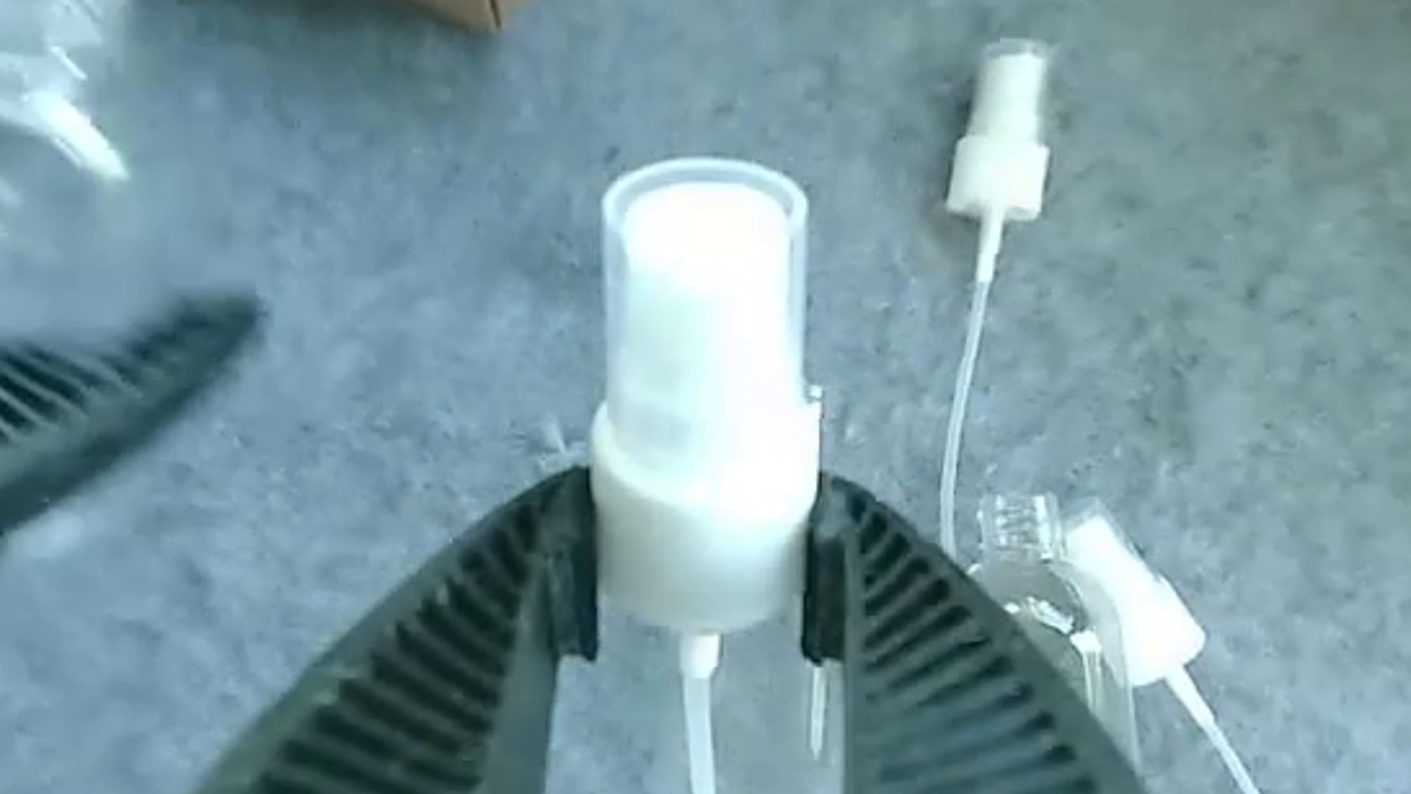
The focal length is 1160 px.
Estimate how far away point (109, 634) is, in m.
0.26
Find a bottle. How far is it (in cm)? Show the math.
Position in the image: (1024, 567)
Edge pixels: (991, 497), (1136, 760)
Size in pixels = sqrt((1136 - 991)**2 + (760 - 497)**2) = 300 px
True size ~ 7.1 cm
Distance = focal length * true size / size in pixels = 1160 * 7.1 / 300 = 27.5 cm
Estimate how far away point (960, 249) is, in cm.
29.0
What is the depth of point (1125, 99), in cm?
29.9
